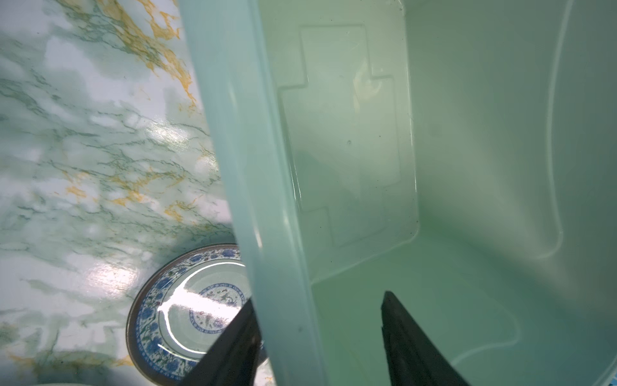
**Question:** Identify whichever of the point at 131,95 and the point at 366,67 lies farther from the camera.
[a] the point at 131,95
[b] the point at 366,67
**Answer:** [b]

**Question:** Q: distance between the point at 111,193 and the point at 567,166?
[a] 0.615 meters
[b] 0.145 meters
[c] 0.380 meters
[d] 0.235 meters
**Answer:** [c]

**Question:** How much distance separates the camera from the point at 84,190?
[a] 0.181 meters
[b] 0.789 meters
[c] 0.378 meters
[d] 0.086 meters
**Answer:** [a]

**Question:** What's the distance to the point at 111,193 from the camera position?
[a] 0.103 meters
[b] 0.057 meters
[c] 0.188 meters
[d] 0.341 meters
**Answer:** [c]

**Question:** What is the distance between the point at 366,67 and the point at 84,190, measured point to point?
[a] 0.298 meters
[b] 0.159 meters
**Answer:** [a]

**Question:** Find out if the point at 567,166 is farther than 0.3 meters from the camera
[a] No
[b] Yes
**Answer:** [a]

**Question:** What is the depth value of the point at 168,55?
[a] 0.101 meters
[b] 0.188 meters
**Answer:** [b]

